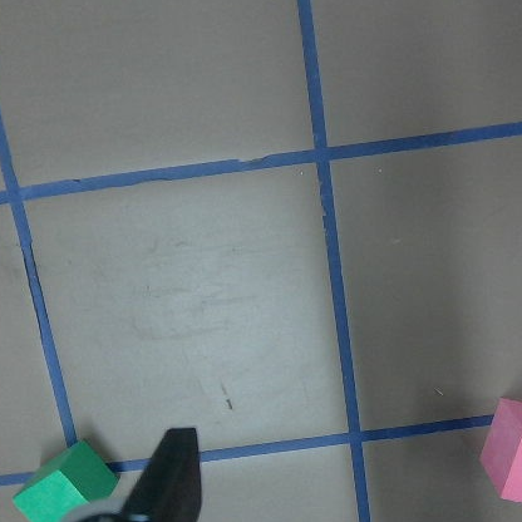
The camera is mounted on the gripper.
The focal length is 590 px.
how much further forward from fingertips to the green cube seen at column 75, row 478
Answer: 26.7 cm
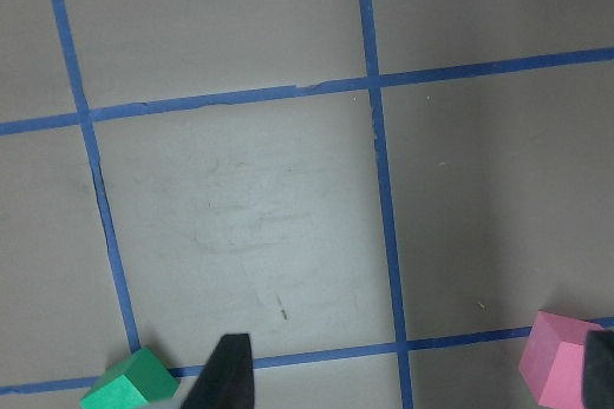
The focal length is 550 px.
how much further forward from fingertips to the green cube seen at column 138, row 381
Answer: 26.8 cm
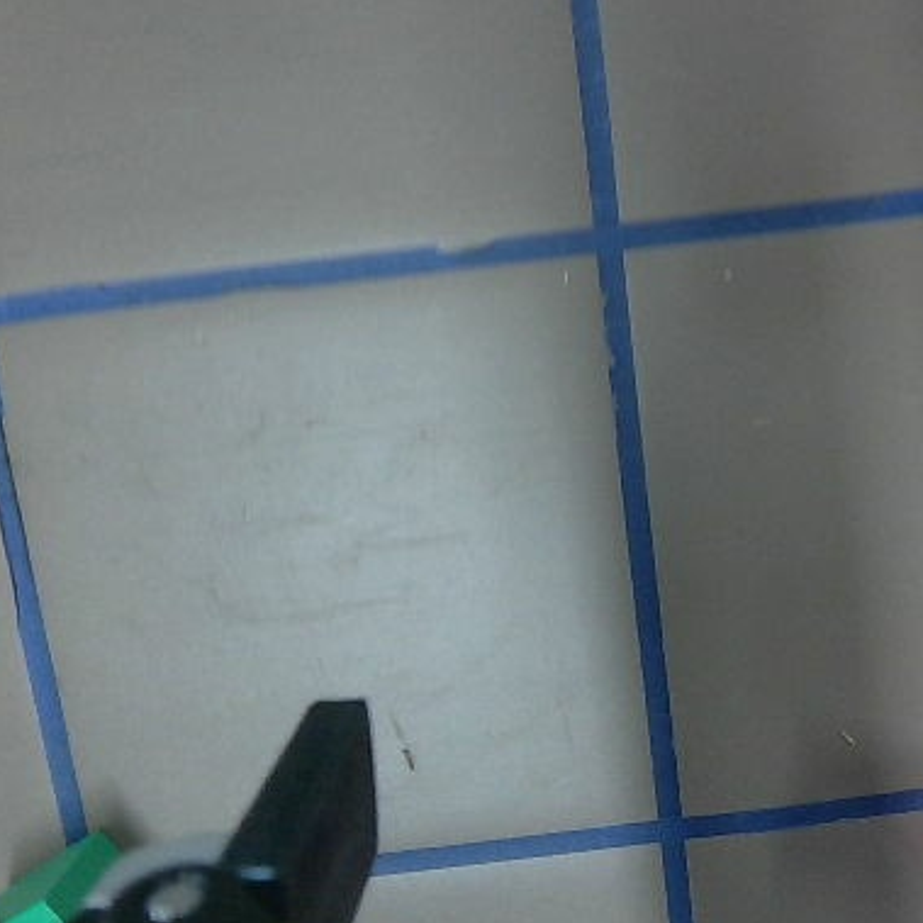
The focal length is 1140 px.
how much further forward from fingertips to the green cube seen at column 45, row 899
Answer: 21.8 cm
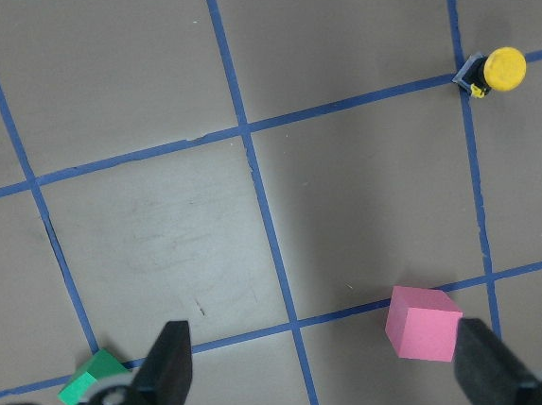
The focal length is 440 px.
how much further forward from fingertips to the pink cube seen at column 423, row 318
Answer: 29.2 cm
